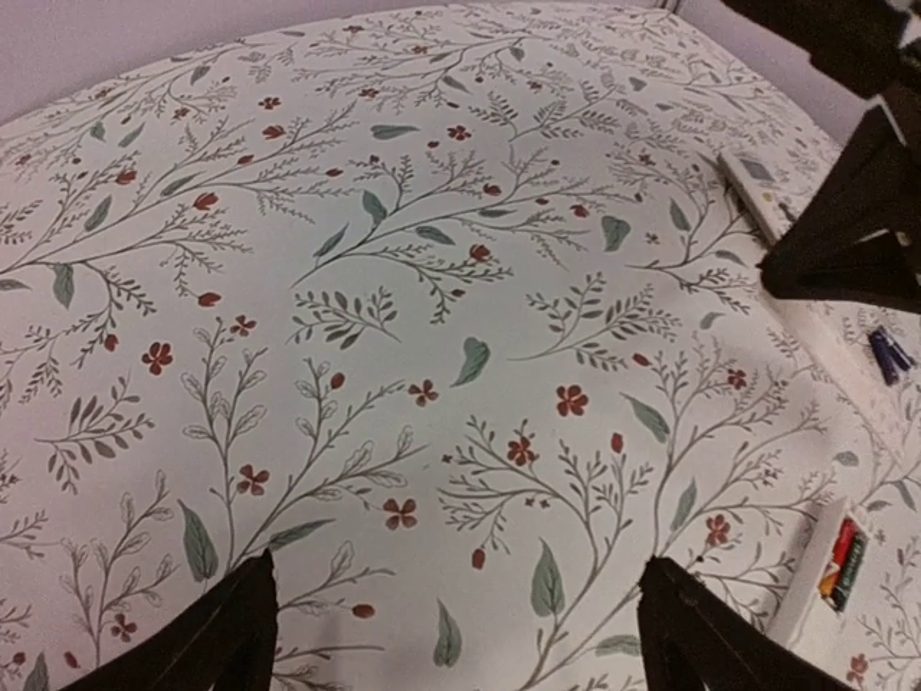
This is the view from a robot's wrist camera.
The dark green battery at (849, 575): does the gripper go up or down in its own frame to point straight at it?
down
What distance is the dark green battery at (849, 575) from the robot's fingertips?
approx 214 mm
